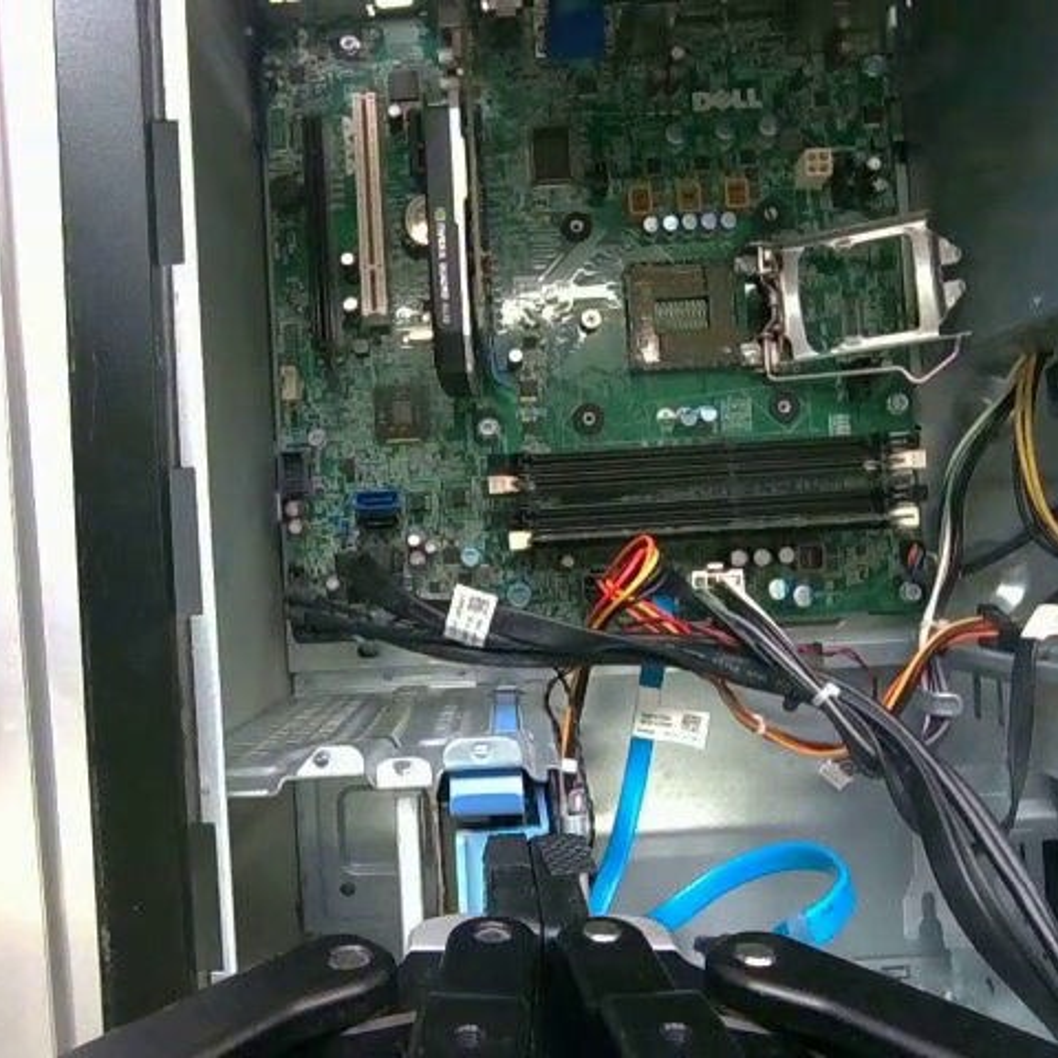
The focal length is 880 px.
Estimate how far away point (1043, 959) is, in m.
0.22
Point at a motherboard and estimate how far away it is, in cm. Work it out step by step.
Location: (532, 197)
Edges: (274, 309), (918, 309)
Size in pixels = 918 - 274 = 644 px
Actual size ≈ 24.3 cm
Depth = focal length * actual size / size in pixels = 880 * 24.3 / 644 = 33.2 cm
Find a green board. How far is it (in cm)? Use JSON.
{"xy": [693, 137], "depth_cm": 33.7}
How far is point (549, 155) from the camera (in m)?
0.34
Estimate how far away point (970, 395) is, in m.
0.34
